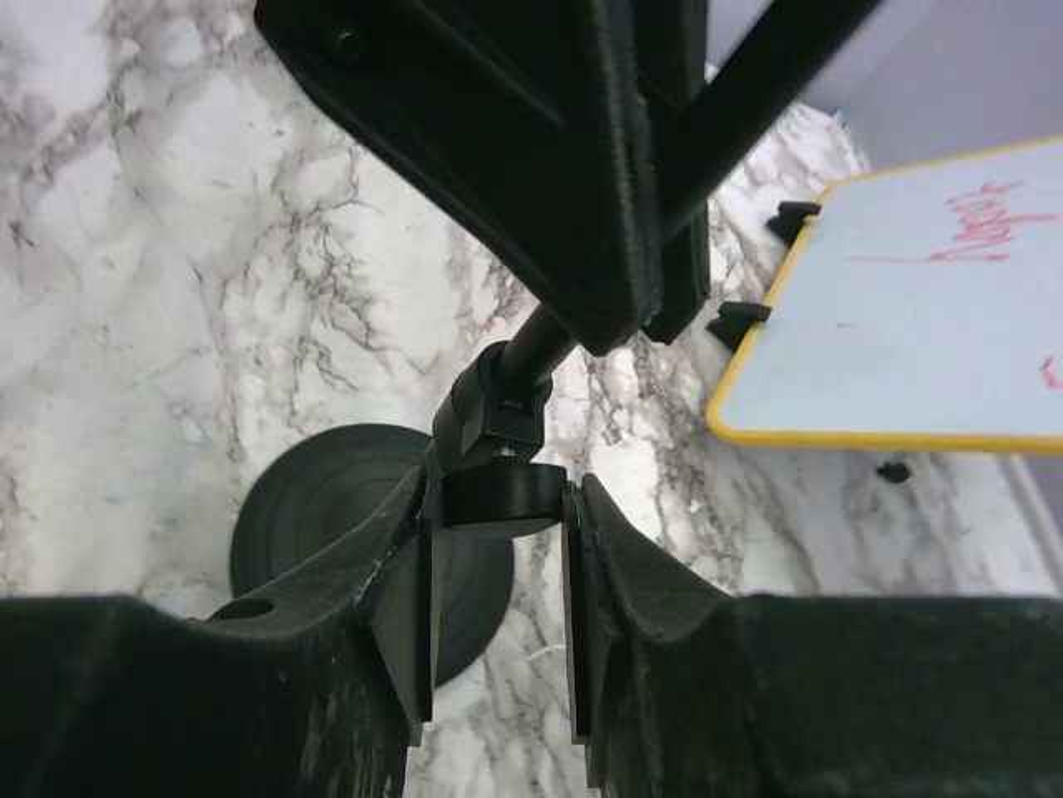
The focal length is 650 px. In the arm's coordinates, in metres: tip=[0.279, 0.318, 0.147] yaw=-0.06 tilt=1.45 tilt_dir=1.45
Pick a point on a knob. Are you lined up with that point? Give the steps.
Knob: at (499, 492)
Going straight down, the gripper lands at: (511, 489)
Offset right in the picture ~ -0.007 m
Offset up in the picture ~ -0.006 m
Picture right, in the arm's axes = (cos(yaw), sin(yaw)) = (cos(-0.06), sin(-0.06)) = (0.998, -0.060)
Picture up, in the arm's axes = (-sin(yaw), cos(yaw)) = (0.060, 0.998)
Move = offset right * picture right + offset up * picture up = -0.007 * (0.998, -0.060) + (-0.006) * (0.060, 0.998) = (-0.007, -0.006) m
Target = tip + move = (0.279, 0.318) + (-0.007, -0.006) = (0.272, 0.312) m
Length of the move = sqrt((-0.007)**2 + (-0.006)**2) = 0.009 m
Lined up (within 0.02 m)? 0.009 < 0.02, so yes
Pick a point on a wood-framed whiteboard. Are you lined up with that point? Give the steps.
Wood-framed whiteboard: at (897, 333)
Going straight down, the gripper lands at: (511, 489)
Offset right in the picture ~ 0.237 m
Offset up in the picture ~ 0.151 m
Picture right, in the arm's axes = (cos(yaw), sin(yaw)) = (cos(-0.06), sin(-0.06)) = (0.998, -0.060)
Picture up, in the arm's axes = (-sin(yaw), cos(yaw)) = (0.060, 0.998)
Move = offset right * picture right + offset up * picture up = 0.237 * (0.998, -0.060) + 0.151 * (0.060, 0.998) = (0.246, 0.136) m
Target = tip + move = (0.279, 0.318) + (0.246, 0.136) = (0.525, 0.454) m
Length of the move = sqrt(0.246**2 + 0.136**2) = 0.281 m
Lined up (within 0.02 m)? 0.281 >= 0.02, so no
